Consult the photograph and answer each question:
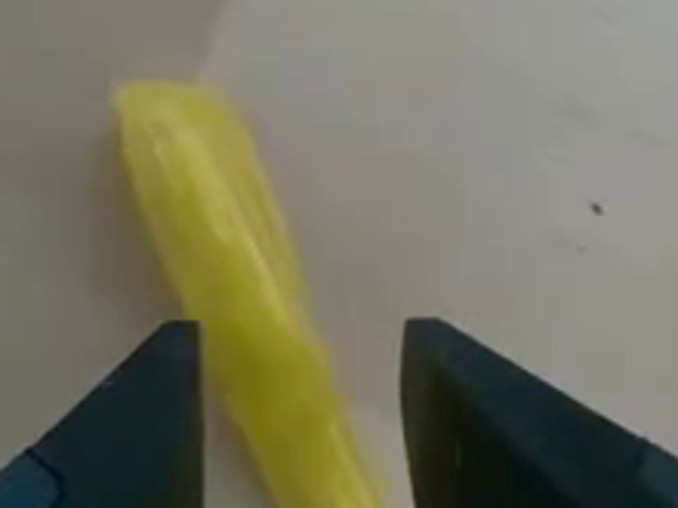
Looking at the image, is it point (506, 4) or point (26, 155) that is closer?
point (26, 155)

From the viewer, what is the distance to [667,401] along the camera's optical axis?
6.37 inches

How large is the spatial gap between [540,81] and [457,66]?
0.54 inches

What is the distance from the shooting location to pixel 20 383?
0.410 feet

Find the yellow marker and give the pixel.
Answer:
[278, 404]

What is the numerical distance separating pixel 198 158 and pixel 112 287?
2.1 centimetres

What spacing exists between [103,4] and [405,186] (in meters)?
0.048

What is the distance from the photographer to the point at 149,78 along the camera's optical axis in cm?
12.8

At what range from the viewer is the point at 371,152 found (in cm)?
14.0

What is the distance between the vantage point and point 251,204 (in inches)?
4.96

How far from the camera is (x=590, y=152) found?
0.154 meters

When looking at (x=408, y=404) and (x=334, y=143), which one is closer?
(x=408, y=404)

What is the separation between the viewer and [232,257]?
0.409ft

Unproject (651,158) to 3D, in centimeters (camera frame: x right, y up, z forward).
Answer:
(4.7, 1.5, 15.8)

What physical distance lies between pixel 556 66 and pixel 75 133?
0.071 metres

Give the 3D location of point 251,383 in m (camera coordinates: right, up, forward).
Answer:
(-0.012, -0.016, 0.129)

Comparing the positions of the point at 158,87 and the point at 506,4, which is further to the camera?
the point at 506,4

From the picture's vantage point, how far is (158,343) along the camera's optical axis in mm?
97
